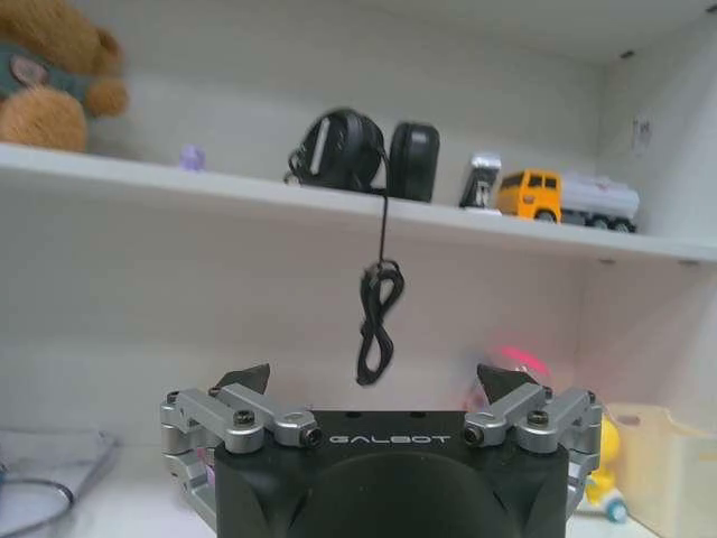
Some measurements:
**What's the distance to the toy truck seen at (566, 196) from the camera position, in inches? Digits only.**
23.6

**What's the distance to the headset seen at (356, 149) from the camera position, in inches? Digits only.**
17.3

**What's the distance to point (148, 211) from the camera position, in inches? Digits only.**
23.3

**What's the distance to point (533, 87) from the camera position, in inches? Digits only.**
28.7

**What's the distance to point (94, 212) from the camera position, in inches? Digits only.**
22.7

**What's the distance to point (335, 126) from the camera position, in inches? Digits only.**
17.9

